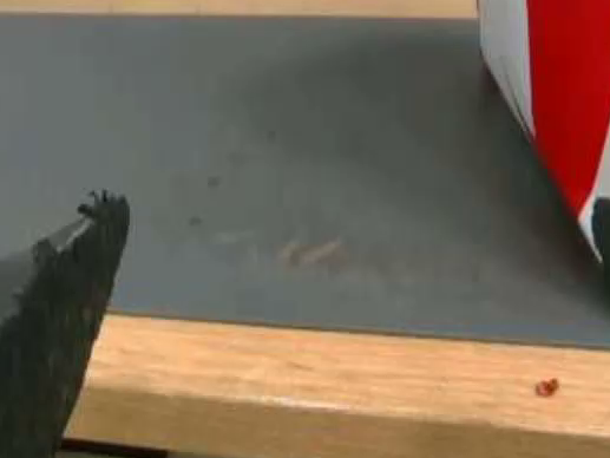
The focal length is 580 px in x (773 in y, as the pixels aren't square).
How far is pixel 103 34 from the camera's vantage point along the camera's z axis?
54.2 centimetres

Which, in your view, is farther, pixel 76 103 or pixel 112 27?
pixel 112 27

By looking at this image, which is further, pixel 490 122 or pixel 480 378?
pixel 490 122

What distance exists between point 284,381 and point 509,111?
0.811 feet

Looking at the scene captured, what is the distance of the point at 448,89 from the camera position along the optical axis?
42.3 centimetres

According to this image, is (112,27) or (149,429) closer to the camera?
(149,429)

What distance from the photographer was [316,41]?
0.505m

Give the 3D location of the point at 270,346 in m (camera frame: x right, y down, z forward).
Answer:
(-0.014, 0.037, 0.244)

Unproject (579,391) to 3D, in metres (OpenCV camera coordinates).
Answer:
(0.105, 0.047, 0.216)

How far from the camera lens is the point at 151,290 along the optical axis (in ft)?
0.882

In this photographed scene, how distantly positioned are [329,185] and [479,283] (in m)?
0.100

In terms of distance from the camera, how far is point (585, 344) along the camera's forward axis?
0.233 m

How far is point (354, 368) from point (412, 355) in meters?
0.025

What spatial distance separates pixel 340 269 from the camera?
0.276 metres

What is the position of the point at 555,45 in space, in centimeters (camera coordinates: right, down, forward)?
(10.9, -6.0, 24.4)

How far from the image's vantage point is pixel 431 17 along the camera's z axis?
0.553m

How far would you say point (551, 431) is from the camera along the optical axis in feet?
0.671

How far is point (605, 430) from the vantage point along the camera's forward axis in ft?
0.664

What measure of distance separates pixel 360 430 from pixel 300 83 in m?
0.260

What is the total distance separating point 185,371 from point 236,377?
22 millimetres

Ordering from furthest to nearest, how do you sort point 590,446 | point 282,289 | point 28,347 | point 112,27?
1. point 112,27
2. point 282,289
3. point 590,446
4. point 28,347

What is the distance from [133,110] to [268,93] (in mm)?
96

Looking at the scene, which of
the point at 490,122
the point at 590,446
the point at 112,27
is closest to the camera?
the point at 590,446
